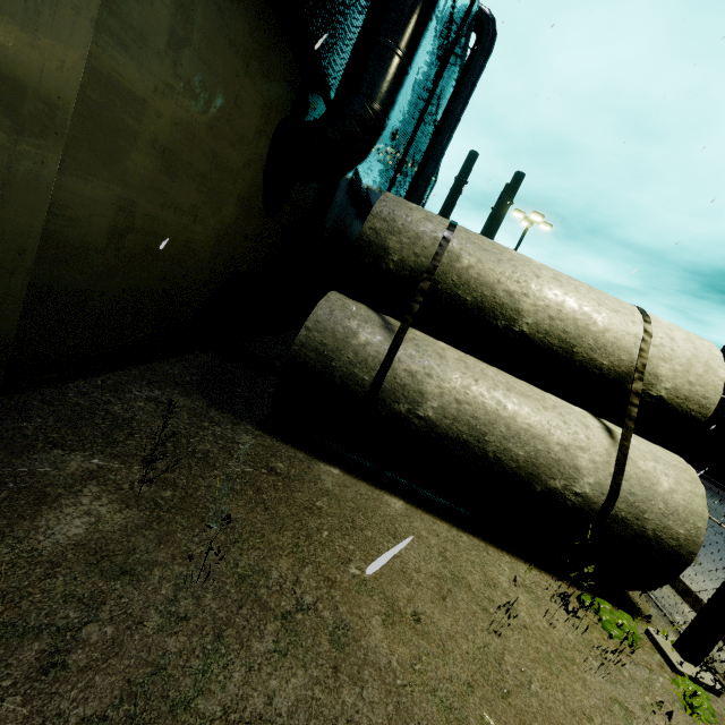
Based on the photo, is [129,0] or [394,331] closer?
[129,0]

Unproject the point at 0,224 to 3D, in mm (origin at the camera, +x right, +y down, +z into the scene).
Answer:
(-2687, -1022, 2691)

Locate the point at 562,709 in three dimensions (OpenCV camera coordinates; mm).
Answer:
(1543, 2679, 2797)

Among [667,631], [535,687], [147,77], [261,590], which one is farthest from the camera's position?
[667,631]

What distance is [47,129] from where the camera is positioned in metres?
2.69

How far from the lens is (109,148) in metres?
3.44

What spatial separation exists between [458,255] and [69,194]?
4447mm

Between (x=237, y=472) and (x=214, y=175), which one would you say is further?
(x=214, y=175)

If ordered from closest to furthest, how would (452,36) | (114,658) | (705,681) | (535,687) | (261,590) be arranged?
(114,658), (261,590), (535,687), (705,681), (452,36)

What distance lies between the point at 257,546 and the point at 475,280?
13.8ft

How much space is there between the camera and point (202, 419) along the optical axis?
434cm

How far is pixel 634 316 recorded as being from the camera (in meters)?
5.25

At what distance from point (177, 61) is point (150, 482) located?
161 inches

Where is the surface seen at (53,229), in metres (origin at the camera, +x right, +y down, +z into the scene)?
(-2.80, -1.21, 3.29)

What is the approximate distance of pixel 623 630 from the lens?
381 centimetres

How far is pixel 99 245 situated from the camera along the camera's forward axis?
3.81 metres

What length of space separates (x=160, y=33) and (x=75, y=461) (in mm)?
3932

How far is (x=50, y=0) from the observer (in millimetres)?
2375

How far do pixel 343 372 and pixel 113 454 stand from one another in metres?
2.46

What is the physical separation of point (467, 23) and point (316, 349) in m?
18.8

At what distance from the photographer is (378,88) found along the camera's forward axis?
5.67 metres

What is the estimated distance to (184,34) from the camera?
143 inches

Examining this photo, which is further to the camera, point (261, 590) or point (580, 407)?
point (580, 407)
